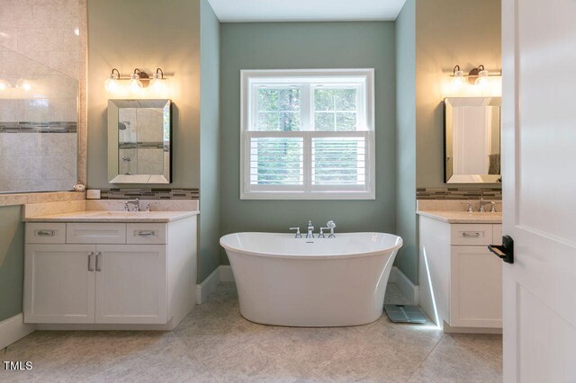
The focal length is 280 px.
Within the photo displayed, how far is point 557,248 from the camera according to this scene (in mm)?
711

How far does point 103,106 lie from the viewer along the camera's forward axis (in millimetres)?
2674

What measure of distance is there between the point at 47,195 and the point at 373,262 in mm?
2672

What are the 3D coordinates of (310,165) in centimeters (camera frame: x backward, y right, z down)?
(-318, 26, -29)

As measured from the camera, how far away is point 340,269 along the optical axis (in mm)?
2131

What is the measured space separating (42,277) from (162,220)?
98 cm

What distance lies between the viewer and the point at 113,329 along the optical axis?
7.00 feet

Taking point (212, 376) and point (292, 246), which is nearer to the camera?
point (212, 376)

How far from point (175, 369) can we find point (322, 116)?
8.95 ft

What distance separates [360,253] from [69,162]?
2.76m

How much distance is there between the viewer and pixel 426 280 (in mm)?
2453

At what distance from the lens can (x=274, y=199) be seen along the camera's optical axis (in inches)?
126

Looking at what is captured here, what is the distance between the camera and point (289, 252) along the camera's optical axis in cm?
294

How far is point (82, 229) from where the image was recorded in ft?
6.79

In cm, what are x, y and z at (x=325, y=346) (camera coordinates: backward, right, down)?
(-196, 26, 108)

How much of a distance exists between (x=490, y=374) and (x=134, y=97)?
137 inches

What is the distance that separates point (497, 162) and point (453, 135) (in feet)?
1.52

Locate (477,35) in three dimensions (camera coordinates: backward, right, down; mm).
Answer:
(-2582, 1745, -1439)

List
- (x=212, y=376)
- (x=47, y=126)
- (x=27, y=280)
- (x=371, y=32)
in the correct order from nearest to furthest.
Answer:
(x=212, y=376)
(x=27, y=280)
(x=47, y=126)
(x=371, y=32)

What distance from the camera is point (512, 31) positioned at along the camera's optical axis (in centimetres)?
93

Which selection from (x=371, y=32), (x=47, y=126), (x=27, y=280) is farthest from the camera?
(x=371, y=32)

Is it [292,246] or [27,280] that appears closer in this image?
[27,280]

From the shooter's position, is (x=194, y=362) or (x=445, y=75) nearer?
(x=194, y=362)
